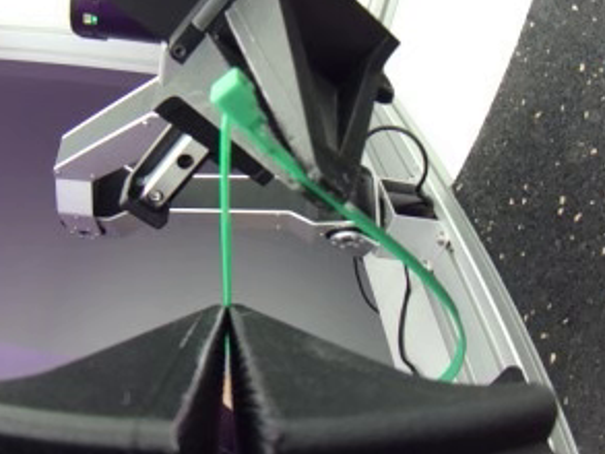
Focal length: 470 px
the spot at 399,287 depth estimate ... 612 mm
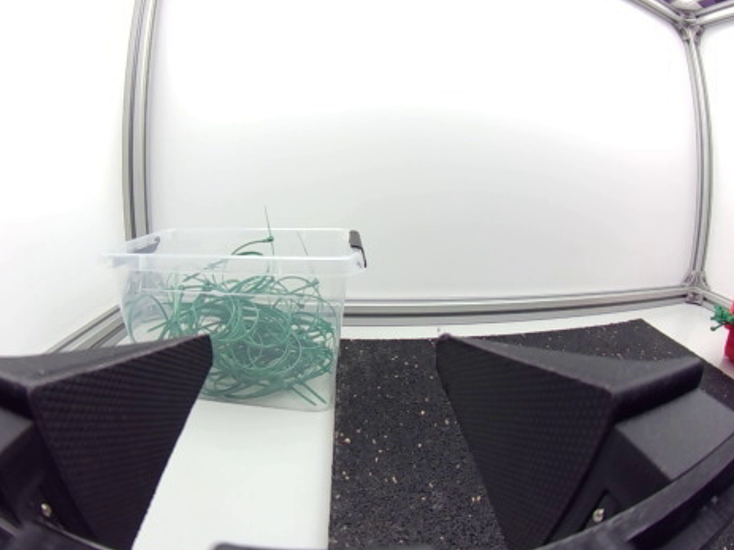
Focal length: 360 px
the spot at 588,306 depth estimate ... 651 mm
